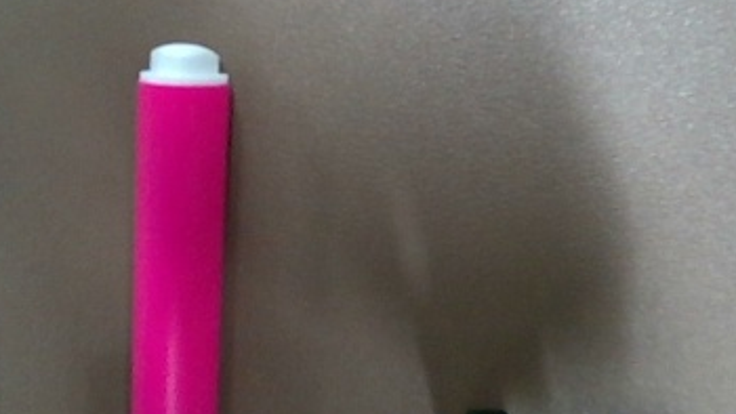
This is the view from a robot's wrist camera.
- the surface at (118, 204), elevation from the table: 0.0 cm
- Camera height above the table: 13.2 cm
